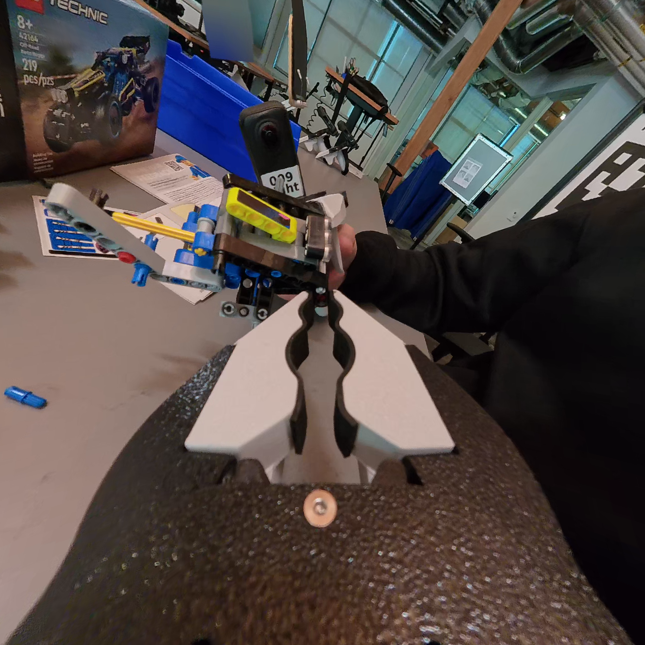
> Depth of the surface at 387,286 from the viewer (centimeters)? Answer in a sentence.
Seen from the camera, the surface at 387,286 lies at a depth of 37.5 centimeters.
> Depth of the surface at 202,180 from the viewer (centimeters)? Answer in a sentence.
Seen from the camera, the surface at 202,180 lies at a depth of 38.6 centimeters.
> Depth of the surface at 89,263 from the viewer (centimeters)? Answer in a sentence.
Seen from the camera, the surface at 89,263 lies at a depth of 20.9 centimeters.
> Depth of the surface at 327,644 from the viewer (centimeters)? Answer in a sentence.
Seen from the camera, the surface at 327,644 lies at a depth of 3.7 centimeters.
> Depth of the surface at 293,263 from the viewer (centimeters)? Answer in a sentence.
Seen from the camera, the surface at 293,263 lies at a depth of 12.5 centimeters.
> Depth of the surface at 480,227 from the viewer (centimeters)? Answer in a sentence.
Seen from the camera, the surface at 480,227 lies at a depth of 365.0 centimeters.
